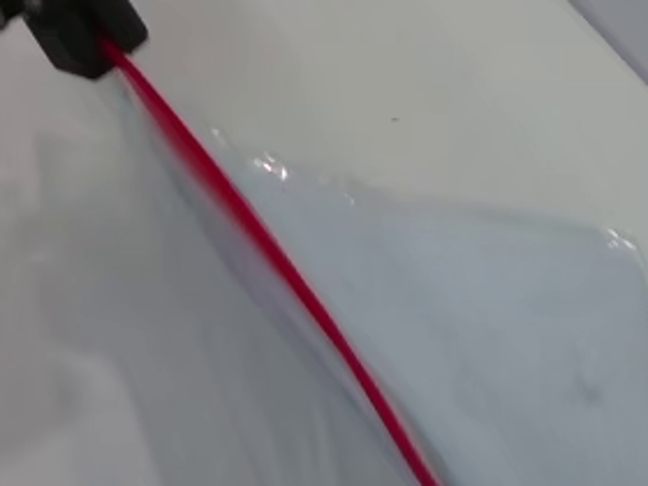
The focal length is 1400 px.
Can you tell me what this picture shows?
It shows a close-up of a thin, clear plastic-looking sheet or bag with a red strip running diagonally across it, on a pale surface.
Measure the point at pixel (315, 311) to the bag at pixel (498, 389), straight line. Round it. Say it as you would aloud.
six centimetres
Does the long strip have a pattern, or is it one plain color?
Plain red, no pattern
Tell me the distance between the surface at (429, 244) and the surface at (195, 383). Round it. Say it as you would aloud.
ten centimetres
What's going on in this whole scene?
A translucent, slightly shiny sheet or bag lies on a whitish surface, with a narrow red strip crossing it from the upper left to the bottom. A black object, probably part of a gripper, sits at the upper left where the strip begins. The view is close and a bit blurry.
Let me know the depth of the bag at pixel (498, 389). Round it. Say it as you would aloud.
forty centimetres
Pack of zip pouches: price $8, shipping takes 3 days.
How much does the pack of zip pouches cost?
$8
